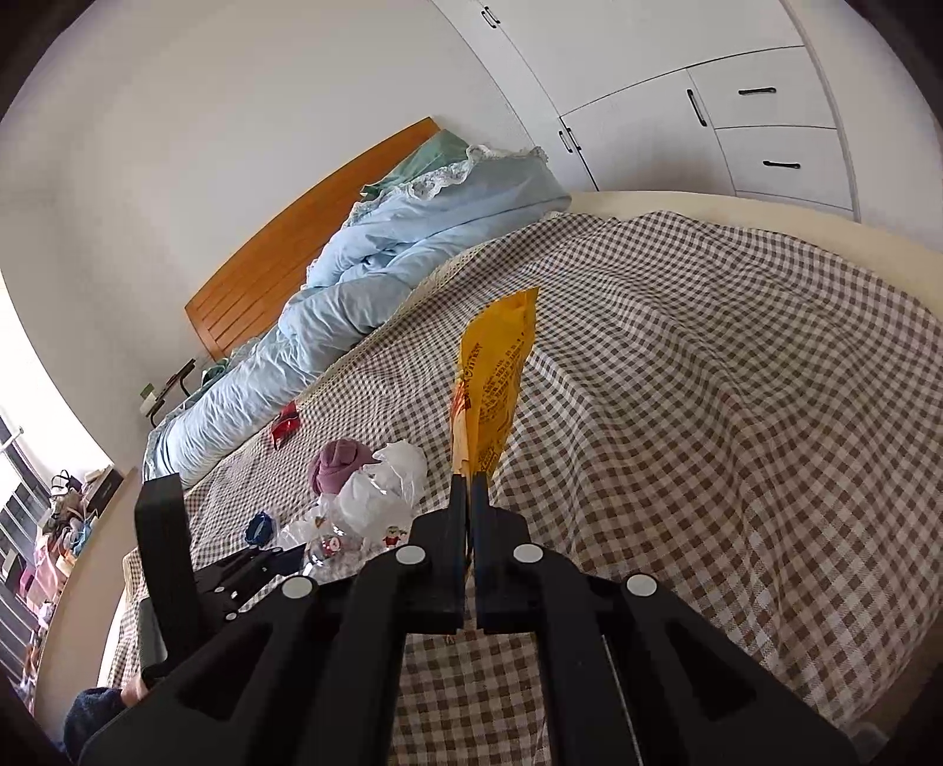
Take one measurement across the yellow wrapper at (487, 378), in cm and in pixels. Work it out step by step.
Physical size ~ 2.4 cm
Edge pixels: (459, 371), (519, 387)
Apparent size = sqrt((519 - 459)**2 + (387 - 371)**2) = 62 px
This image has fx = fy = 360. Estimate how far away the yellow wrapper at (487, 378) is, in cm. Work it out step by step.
Distance from the camera = focal length * physical size / apparent size = 360 * 2.4 / 62 = 13.9 cm
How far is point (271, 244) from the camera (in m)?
1.604
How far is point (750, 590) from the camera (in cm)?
11.0
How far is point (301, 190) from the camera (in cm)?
156.8
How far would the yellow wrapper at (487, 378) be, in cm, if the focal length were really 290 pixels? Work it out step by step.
Distance from the camera = focal length * physical size / apparent size = 290 * 2.4 / 62 = 11.2 cm
